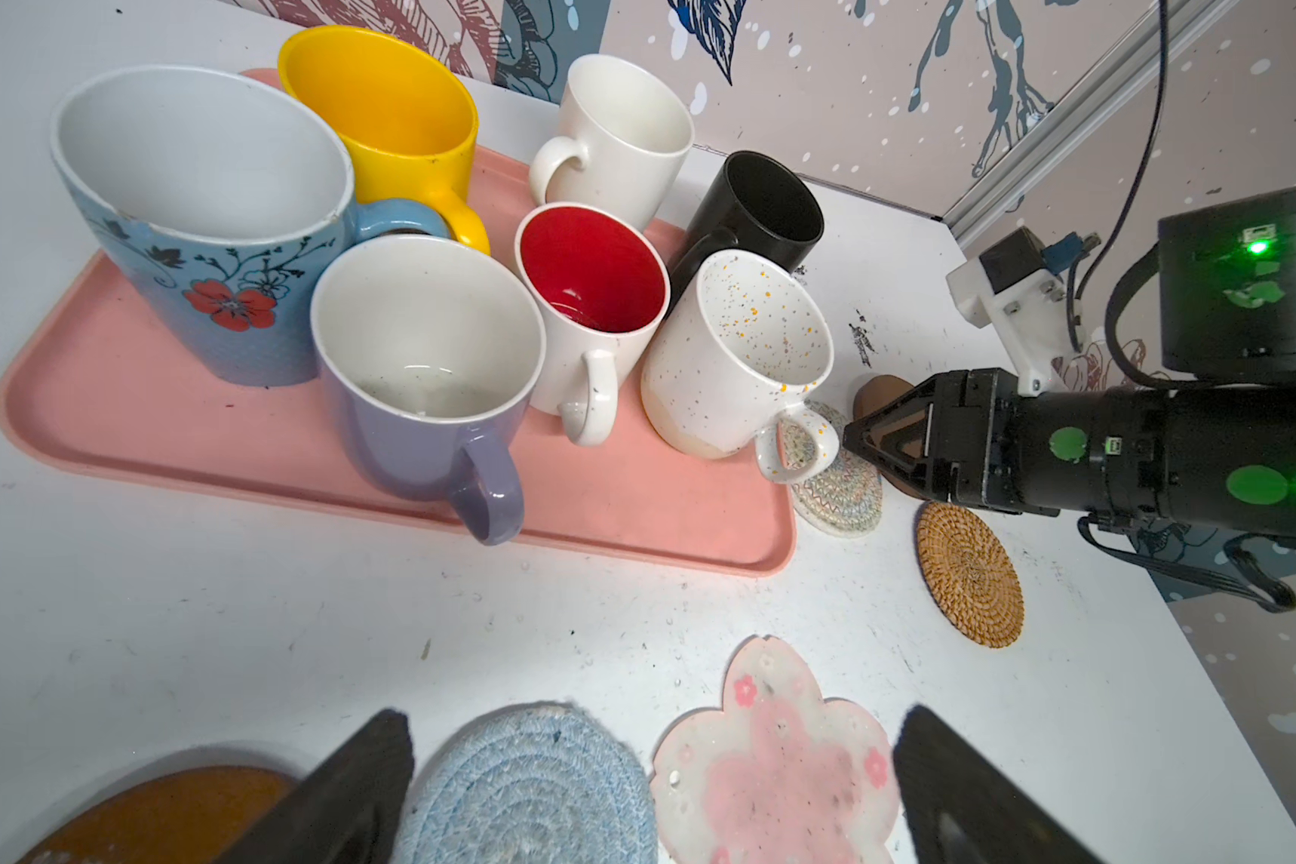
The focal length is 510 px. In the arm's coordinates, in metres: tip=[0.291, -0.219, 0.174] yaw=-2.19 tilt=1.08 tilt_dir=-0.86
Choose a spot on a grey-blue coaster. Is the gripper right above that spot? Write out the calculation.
Grey-blue coaster: pixel (526, 806)
Going straight down, the gripper lands at: (492, 762)
Gap right in the picture ≈ 0.015 m
Gap up in the picture ≈ -0.015 m
Picture right, in the arm's axes = (cos(yaw), sin(yaw)) = (cos(-2.19), sin(-2.19)) = (-0.580, -0.814)
Picture up, in the arm's axes = (-sin(yaw), cos(yaw)) = (0.814, -0.580)
Move = gap right * picture right + gap up * picture up = 0.015 * (-0.580, -0.814) + (-0.015) * (0.814, -0.580) = (-0.021, -0.004) m
New position = tip + move = (0.291, -0.219) + (-0.021, -0.004) = (0.270, -0.223) m
Length of the move = sqrt((-0.021)^2 + (-0.004)^2) = 0.021 m
Lined up (within 0.02 m)? 0.021 >= 0.02, so no
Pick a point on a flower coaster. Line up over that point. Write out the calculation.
Flower coaster: pixel (776, 788)
Going straight down, the gripper lands at: (492, 762)
Gap right in the picture ≈ 0.147 m
Gap up in the picture ≈ -0.011 m
Picture right, in the arm's axes = (cos(yaw), sin(yaw)) = (cos(-2.19), sin(-2.19)) = (-0.580, -0.814)
Picture up, in the arm's axes = (-sin(yaw), cos(yaw)) = (0.814, -0.580)
Move = gap right * picture right + gap up * picture up = 0.147 * (-0.580, -0.814) + (-0.011) * (0.814, -0.580) = (-0.094, -0.113) m
New position = tip + move = (0.291, -0.219) + (-0.094, -0.113) = (0.197, -0.332) m
Length of the move = sqrt((-0.094)^2 + (-0.113)^2) = 0.147 m
Already lined up (within 0.02 m)? 0.147 >= 0.02, so no
